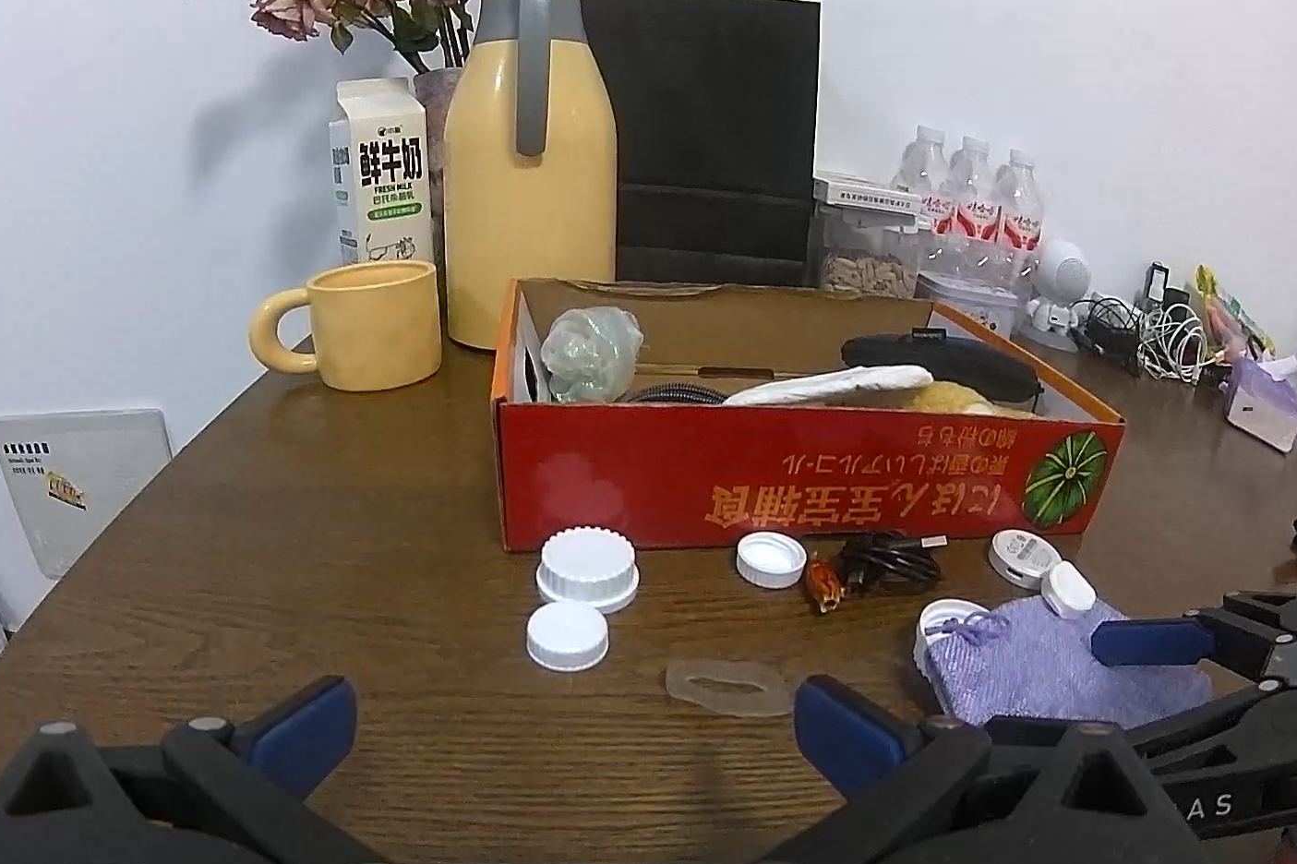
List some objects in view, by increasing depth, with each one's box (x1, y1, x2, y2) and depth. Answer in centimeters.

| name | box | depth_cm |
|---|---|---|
| purple cloth pouch | [926, 597, 1211, 728] | 21.3 |
| white plastic bottle cap | [913, 598, 989, 686] | 23.7 |
| white plastic bottle cap | [527, 601, 608, 673] | 24.1 |
| white plastic bottle cap | [1041, 561, 1097, 619] | 24.6 |
| white plastic bottle cap | [536, 527, 639, 614] | 26.6 |
| black coiled cable | [832, 532, 943, 594] | 27.2 |
| red cardboard box | [491, 280, 1124, 550] | 27.9 |
| white plastic bottle cap | [736, 532, 807, 589] | 28.0 |
| white plastic bottle cap | [989, 530, 1063, 590] | 28.1 |
| crumpled clear plastic bag | [541, 306, 643, 403] | 41.1 |
| yellow mug | [249, 261, 442, 391] | 44.2 |
| milk carton | [329, 78, 433, 264] | 51.7 |
| clear plastic water bottle | [996, 150, 1044, 254] | 61.4 |
| clear plastic water bottle | [892, 125, 958, 274] | 62.4 |
| clear plastic water bottle | [949, 136, 1011, 286] | 62.8 |

